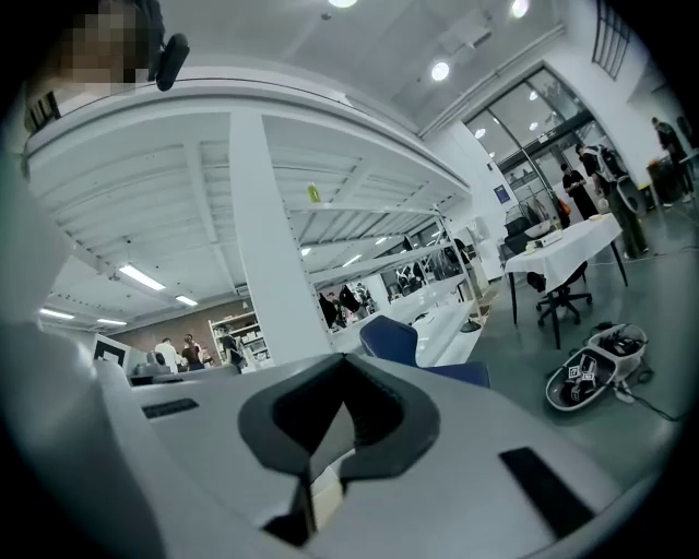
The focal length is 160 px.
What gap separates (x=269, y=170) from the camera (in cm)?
72.5

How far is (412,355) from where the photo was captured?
0.835m

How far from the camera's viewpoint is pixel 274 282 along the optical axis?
592 mm

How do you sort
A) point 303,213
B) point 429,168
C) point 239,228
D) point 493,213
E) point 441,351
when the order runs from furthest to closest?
point 493,213
point 429,168
point 441,351
point 303,213
point 239,228

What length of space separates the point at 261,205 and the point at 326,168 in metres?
1.671

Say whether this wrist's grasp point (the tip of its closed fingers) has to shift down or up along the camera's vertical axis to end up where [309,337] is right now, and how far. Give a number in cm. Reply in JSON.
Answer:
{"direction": "down", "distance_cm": 18.9}

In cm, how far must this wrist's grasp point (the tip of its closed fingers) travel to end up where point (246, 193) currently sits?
80.4

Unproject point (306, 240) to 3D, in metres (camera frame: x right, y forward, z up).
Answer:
(-0.360, 1.404, 0.294)

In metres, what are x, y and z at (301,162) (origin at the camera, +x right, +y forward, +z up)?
(-0.535, 1.686, 1.319)

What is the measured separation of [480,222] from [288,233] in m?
5.006

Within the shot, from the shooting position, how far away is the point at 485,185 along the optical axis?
10.874 feet

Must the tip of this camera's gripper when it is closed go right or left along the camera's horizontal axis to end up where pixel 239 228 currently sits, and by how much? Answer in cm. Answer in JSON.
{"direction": "left", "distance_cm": 42.3}

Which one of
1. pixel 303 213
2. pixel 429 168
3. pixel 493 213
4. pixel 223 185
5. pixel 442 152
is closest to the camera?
pixel 303 213

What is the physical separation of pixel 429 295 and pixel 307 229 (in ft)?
3.976

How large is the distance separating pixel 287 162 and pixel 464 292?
3218 mm

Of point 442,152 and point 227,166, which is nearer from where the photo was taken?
point 227,166

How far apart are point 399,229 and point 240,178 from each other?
1.888 metres

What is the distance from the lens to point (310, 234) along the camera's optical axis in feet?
4.340

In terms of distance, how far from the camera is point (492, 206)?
3342 mm

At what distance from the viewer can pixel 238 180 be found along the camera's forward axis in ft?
2.055

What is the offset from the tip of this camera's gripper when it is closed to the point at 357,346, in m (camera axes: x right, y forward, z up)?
(0.058, 0.691, -0.316)

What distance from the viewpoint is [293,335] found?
1.855 feet

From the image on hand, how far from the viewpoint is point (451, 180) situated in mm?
2819

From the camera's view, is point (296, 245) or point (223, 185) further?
point (223, 185)

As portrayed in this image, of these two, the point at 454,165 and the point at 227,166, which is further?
the point at 454,165

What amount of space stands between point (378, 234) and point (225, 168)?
1895 mm

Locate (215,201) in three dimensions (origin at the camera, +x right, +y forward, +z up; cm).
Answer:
(-164.7, 163.9, 91.1)
